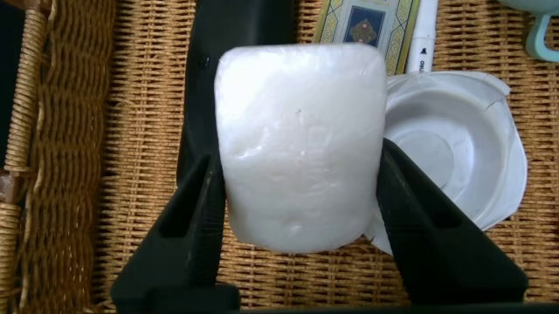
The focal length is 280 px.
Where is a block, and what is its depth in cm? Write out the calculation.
Pixel: (300, 149)
Edges: (299, 44), (305, 252)
Apparent size = sqrt((305 - 299)^2 + (252 - 44)^2) = 208 px
Actual size ≈ 7.9 cm
Distance = focal length * actual size / apparent size = 280 * 7.9 / 208 = 10.6 cm
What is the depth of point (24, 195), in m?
0.154
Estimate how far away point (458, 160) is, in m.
0.148
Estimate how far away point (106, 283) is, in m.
0.201
